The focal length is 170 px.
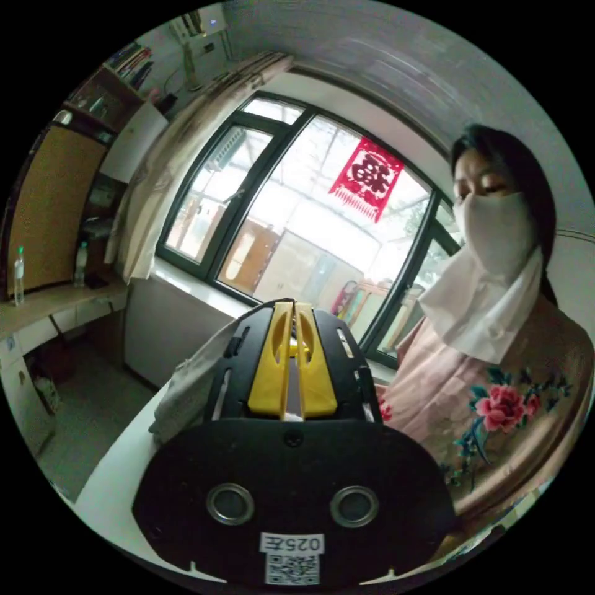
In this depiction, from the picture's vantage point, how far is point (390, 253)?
1.703m

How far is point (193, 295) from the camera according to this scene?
3.775ft

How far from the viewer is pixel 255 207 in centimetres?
151.9

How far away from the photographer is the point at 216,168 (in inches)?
52.53

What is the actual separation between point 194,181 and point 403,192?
2268mm

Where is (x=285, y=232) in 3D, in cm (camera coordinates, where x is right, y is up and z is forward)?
(-16.5, 69.2, 165.3)

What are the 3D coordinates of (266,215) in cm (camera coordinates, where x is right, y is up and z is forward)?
(-34.4, 84.2, 156.4)

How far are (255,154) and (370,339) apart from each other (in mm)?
2213

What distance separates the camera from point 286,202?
1.555 metres

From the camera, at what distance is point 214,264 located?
4.882 ft

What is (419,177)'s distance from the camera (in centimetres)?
142.5

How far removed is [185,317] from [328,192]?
171.8 cm

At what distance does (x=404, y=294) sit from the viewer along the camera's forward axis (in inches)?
63.15

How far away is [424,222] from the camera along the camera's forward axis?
5.013 feet

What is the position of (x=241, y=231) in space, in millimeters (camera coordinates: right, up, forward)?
(-587, 684, 1548)

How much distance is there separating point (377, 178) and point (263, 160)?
1189mm

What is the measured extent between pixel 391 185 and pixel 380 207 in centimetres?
31.5

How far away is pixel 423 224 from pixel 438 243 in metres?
0.319
